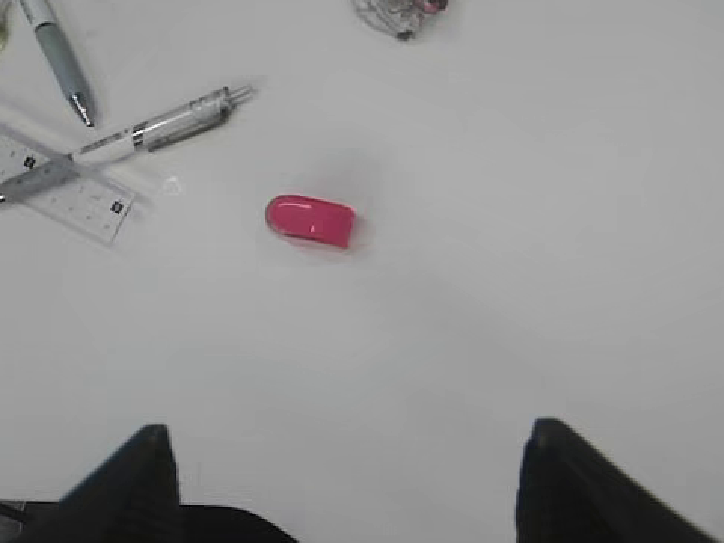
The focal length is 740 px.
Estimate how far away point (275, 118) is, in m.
0.36
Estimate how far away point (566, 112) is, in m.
0.35
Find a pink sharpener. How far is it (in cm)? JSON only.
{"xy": [312, 219], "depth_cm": 32.3}
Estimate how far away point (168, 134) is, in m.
0.36
